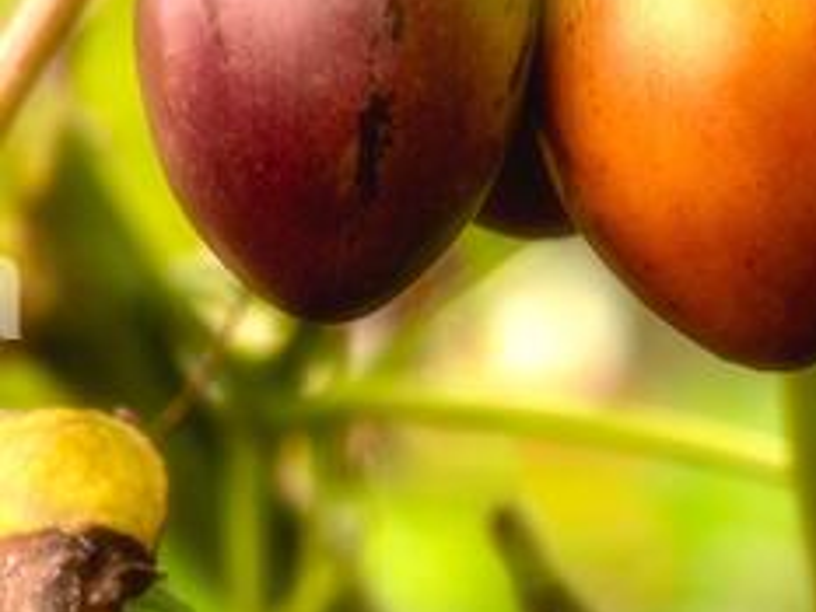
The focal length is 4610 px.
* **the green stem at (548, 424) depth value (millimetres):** 699
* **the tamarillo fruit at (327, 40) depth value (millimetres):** 468
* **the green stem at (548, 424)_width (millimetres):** 5
